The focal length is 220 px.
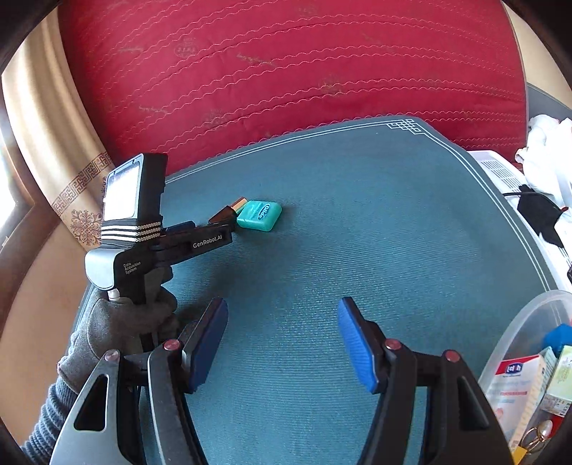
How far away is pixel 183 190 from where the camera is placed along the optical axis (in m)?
0.427

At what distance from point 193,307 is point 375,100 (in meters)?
0.599

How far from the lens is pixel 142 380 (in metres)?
0.060

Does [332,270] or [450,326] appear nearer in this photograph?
[450,326]

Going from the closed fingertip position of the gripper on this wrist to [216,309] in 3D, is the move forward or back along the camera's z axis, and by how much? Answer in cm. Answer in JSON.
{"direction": "back", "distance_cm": 2.6}

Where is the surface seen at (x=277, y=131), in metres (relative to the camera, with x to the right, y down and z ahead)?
(-0.008, -0.290, 0.510)

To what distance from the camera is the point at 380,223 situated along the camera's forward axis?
0.223 m

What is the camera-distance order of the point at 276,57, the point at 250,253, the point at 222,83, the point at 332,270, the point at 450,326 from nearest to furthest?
the point at 450,326
the point at 332,270
the point at 250,253
the point at 276,57
the point at 222,83

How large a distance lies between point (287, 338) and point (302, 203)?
17.1 centimetres

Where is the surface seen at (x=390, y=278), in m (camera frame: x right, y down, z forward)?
(0.099, 0.030, 0.180)

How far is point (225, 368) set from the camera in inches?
6.69

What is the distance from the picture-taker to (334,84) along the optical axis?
0.423 metres

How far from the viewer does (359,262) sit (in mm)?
201

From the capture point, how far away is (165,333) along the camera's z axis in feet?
0.606

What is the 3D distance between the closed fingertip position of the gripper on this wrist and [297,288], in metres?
0.076

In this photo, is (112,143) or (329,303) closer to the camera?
(329,303)

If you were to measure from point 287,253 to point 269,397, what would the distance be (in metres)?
0.144

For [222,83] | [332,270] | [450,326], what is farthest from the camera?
[222,83]

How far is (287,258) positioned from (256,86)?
455mm

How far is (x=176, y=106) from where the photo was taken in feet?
1.478

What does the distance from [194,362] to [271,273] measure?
15.7 cm

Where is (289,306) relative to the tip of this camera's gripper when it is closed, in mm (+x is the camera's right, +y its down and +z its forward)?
(7, 19, 65)

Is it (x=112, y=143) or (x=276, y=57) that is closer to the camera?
(x=276, y=57)

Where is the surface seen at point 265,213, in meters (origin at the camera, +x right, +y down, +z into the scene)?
(-0.018, -0.038, 0.258)

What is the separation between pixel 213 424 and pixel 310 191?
293mm

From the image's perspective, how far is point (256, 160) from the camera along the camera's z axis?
41.1 cm

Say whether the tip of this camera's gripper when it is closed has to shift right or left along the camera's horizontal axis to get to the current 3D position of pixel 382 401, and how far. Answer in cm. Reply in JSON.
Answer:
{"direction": "right", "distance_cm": 3.0}
